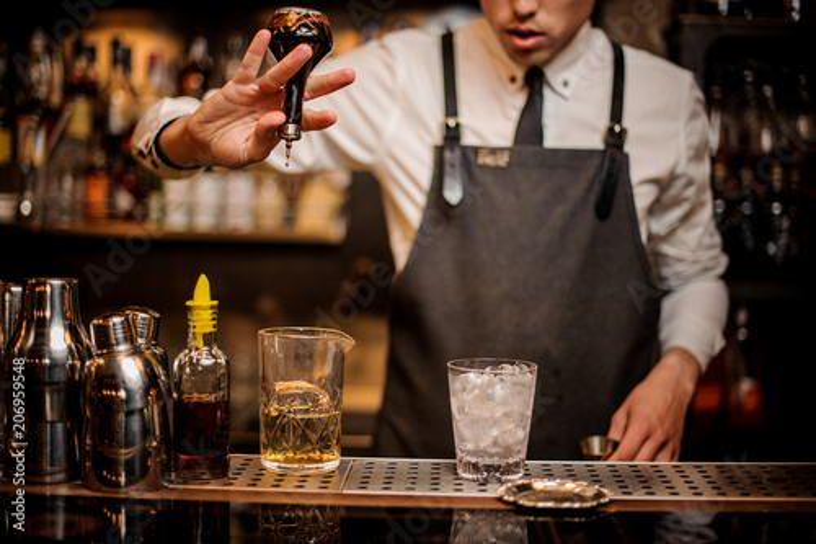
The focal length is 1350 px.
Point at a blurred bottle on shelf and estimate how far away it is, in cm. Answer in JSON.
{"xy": [31, 126], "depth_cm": 247.8}
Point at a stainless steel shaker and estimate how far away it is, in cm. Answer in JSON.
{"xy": [123, 412], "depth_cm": 129.3}
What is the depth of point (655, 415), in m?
1.631
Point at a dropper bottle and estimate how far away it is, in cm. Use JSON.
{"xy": [201, 396], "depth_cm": 133.6}
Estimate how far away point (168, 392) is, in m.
1.334
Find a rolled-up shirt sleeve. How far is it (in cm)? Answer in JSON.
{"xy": [689, 245], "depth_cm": 194.8}
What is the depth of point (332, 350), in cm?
135.2
